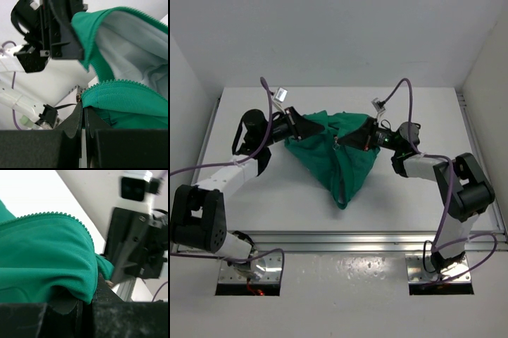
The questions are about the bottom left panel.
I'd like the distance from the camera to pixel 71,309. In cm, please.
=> 6.7 cm, roughly.
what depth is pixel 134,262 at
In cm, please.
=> It's roughly 25.8 cm from the lens.
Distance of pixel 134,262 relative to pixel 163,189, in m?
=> Estimated: 0.546 m.
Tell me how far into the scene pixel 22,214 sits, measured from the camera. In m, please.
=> Its depth is about 0.507 m.
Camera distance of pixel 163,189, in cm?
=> Somewhere near 65.9 cm.
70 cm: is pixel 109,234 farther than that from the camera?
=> no
